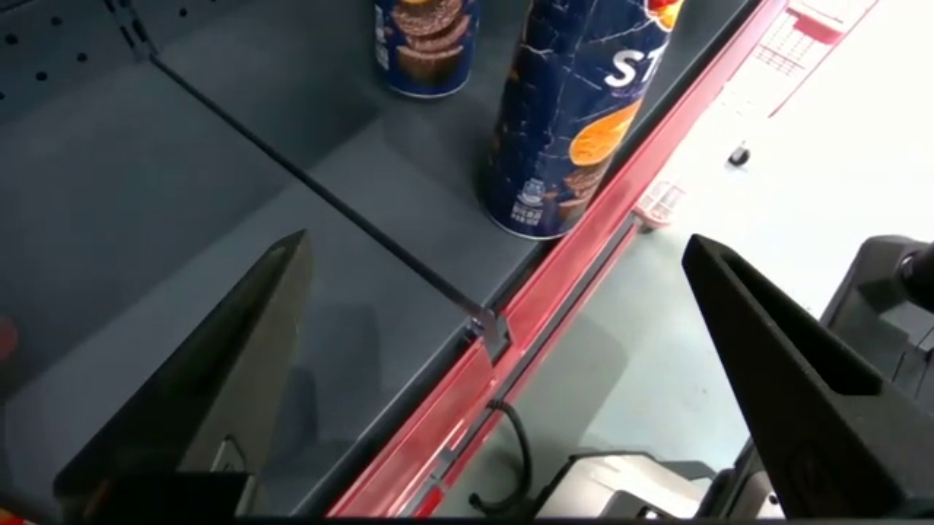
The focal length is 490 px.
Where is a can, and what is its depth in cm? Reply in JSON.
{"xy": [591, 41], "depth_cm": 18.0}
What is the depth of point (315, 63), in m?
0.335
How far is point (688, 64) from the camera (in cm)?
38.1
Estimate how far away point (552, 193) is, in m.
0.248
